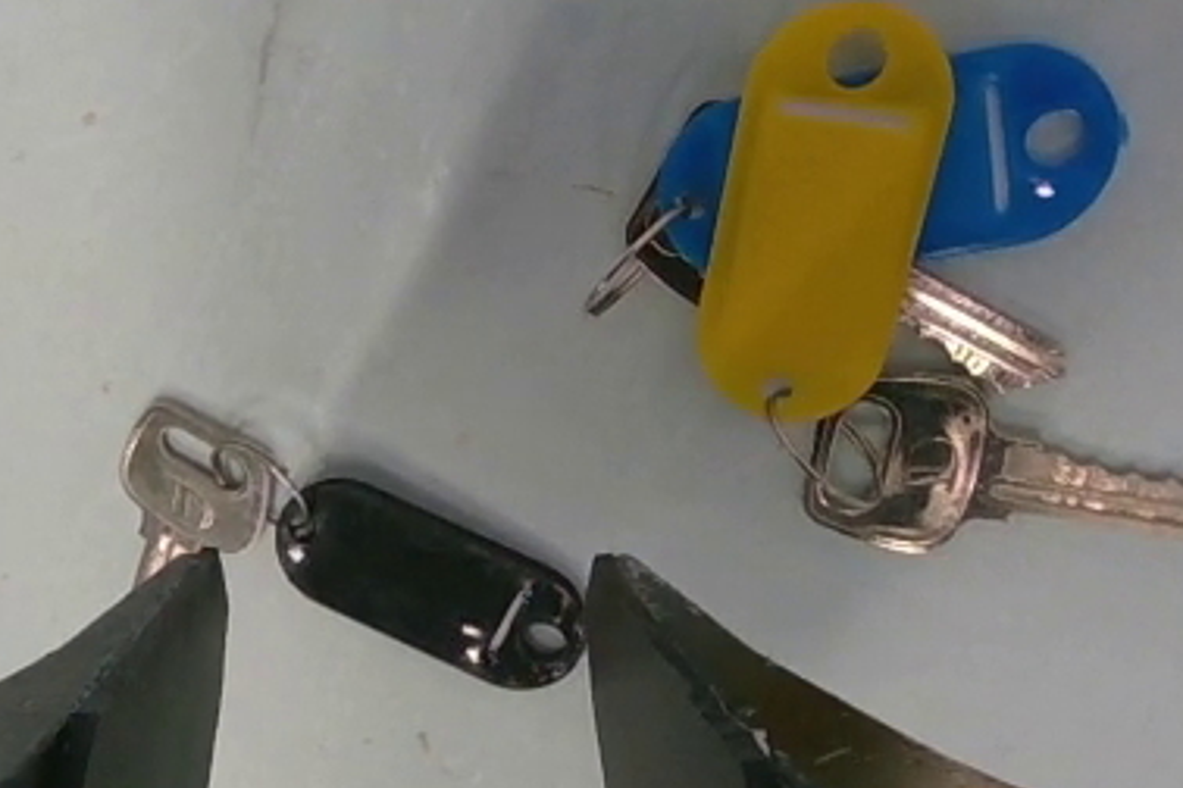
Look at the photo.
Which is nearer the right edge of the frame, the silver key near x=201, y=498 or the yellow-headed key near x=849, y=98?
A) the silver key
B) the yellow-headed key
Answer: B
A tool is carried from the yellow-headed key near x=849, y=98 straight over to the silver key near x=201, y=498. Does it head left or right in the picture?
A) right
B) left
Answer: B
